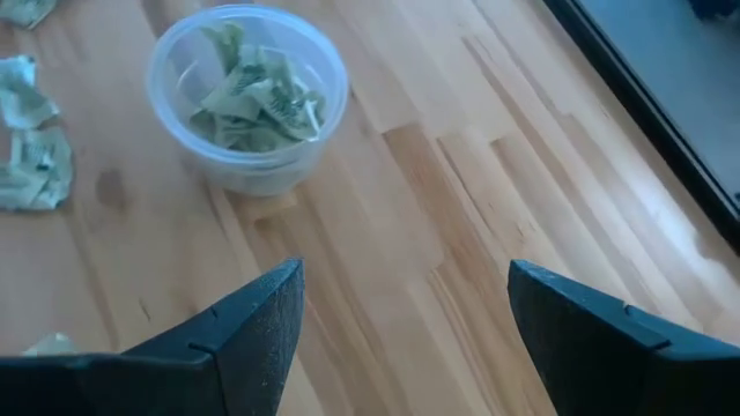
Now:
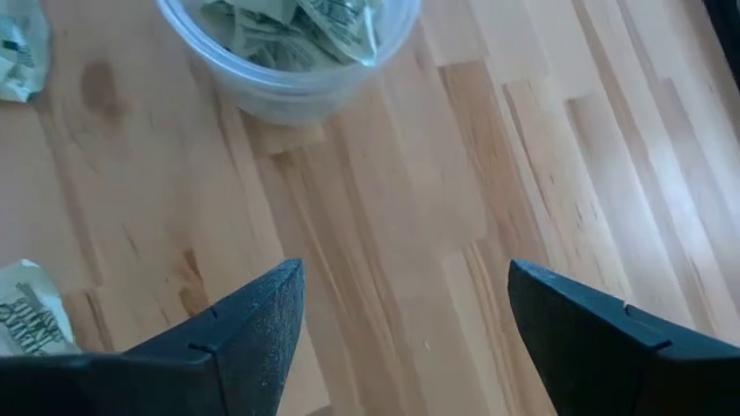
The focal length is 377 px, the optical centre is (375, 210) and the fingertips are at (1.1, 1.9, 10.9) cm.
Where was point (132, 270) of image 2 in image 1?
[145, 332]
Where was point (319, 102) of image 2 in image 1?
[287, 172]
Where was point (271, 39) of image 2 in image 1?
[244, 132]
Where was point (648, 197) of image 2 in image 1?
[576, 209]
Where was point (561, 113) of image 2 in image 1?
[489, 153]
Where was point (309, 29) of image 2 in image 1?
[271, 122]
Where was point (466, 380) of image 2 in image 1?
[449, 392]
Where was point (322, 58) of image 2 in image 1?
[282, 140]
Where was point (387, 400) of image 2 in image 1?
out of view
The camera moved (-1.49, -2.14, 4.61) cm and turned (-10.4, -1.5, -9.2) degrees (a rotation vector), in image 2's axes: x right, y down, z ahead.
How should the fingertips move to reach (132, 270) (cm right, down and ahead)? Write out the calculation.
In image 1: (145, 332)
Lens distortion: small
Corrected for the turn = (145, 332) rotated by (10.4, 1.5, 9.2) degrees = (155, 224)
Disparity in y = 224 - 270 = -46 px
Pixels from centre = 224 - 210 = 14 px
Depth = (focal length * move down - pixels from centre * move ahead) / disparity = (377 * (-2.14) - 14 * 4.61) / (-46) = (-806.78 - 64.54) / (-46) = -871.32 / (-46) = 18.9 cm
Right of the camera: about -12.3 cm
Down from the camera: about 3.1 cm
Offset = (right, down, depth) - fingertips = (-12.3, 3.1, 18.9) - (1.1, 1.9, 10.9) = (-13.4, 1.2, 8.0) cm
If I closed now, would that point be between the fingertips? no
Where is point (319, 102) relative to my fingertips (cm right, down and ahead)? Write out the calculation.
In image 1: (287, 172)
Lens distortion: small
Corrected for the turn = (287, 172) rotated by (10.4, 1.5, 9.2) degrees = (307, 88)
Disparity in y = 88 - 102 = -14 px
Pixels from centre = 88 - 210 = -122 px
Depth = (focal length * move down - pixels from centre * move ahead) / disparity = (377 * (-2.14) - (-122) * 4.61) / (-14) = (-806.78 - (-562.42)) / (-14) = -244.36 / (-14) = 17.5 cm
Right of the camera = (x - centre x) * depth / focal length = (319 - 375) * 17.5 / 377 = -2.6 cm
Down from the camera = (y - centre y) * depth / focal length = (102 - 210) * 17.5 / 377 = -5.0 cm
Offset = (right, down, depth) - fingertips = (-2.6, -5.0, 17.5) - (1.1, 1.9, 10.9) = (-3.7, -6.9, 6.6) cm
If I closed now, would that point be between the fingertips? no
